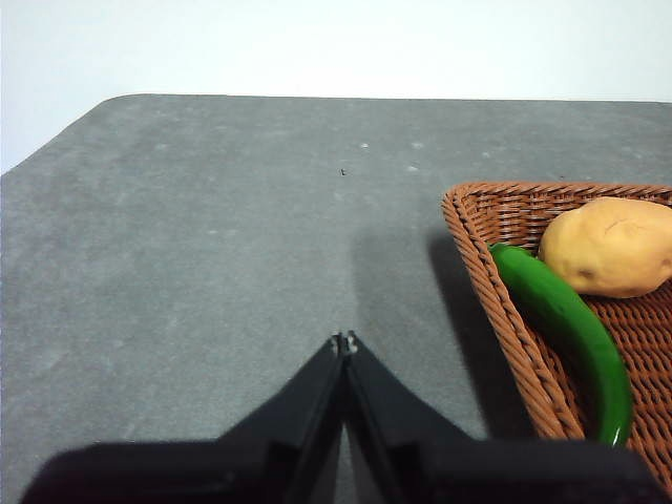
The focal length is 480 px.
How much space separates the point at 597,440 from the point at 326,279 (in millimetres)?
196

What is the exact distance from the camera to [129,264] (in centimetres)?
35.7

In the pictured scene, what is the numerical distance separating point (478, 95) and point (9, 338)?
662 mm

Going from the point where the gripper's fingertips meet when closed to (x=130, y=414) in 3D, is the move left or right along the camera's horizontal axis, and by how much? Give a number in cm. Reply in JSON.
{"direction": "left", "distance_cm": 11.1}

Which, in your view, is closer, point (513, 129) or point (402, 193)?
point (402, 193)

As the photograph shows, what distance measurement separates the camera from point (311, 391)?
0.315ft

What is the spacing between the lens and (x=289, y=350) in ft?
0.950

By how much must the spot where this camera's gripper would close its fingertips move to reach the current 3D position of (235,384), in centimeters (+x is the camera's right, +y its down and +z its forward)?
(-6.0, 4.7, 13.4)

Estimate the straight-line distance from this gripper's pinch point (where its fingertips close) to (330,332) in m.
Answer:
0.173

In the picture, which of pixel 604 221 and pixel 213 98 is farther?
pixel 213 98

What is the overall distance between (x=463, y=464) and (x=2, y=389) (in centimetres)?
29.2

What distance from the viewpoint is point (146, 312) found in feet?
1.030

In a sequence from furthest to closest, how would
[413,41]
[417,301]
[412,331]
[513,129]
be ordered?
[413,41] → [513,129] → [417,301] → [412,331]

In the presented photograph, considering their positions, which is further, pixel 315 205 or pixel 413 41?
pixel 413 41

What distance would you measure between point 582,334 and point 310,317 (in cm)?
16.0

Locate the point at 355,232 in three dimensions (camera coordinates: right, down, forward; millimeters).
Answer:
(10, -17, 404)

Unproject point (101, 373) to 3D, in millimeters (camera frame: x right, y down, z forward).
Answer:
(-137, 68, 271)

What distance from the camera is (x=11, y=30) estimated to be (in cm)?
63.1

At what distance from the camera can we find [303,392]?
95 mm

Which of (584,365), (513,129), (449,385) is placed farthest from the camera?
(513,129)

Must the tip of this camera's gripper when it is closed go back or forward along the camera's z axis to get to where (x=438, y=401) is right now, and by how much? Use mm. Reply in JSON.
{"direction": "forward", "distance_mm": 129}

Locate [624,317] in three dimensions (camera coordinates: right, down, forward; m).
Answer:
(0.176, 0.041, 0.302)

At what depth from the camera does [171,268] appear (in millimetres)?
354

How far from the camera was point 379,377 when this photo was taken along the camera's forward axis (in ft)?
0.335

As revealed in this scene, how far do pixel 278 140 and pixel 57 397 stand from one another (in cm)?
39.0

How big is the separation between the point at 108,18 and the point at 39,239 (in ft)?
1.317

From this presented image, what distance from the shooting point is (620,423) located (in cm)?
21.4
